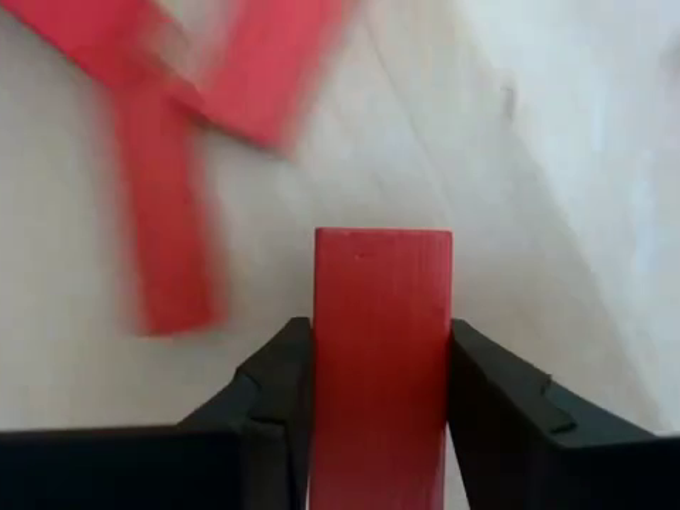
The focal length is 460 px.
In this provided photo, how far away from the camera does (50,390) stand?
0.146 meters

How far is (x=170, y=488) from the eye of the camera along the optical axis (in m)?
0.035

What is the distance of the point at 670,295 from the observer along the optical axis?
0.134 meters

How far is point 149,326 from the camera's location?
0.464ft

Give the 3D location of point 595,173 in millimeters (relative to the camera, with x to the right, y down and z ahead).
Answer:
(75, -24, 132)

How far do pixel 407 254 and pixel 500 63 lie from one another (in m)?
0.074

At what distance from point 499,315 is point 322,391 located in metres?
0.081

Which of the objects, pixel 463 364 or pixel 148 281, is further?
pixel 148 281

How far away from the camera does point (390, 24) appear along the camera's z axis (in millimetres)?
132

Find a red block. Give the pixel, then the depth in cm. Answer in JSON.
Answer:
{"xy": [381, 306], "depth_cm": 9.6}

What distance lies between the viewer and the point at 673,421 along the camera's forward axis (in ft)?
0.449

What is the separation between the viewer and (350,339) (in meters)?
0.095

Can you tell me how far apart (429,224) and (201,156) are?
7.1cm

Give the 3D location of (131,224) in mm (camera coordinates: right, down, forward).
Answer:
(-64, -9, 140)

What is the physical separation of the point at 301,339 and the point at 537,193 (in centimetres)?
8.6

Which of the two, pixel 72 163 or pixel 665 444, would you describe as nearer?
pixel 665 444

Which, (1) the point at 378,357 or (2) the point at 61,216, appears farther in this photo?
(2) the point at 61,216

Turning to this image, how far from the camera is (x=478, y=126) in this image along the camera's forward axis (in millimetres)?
133
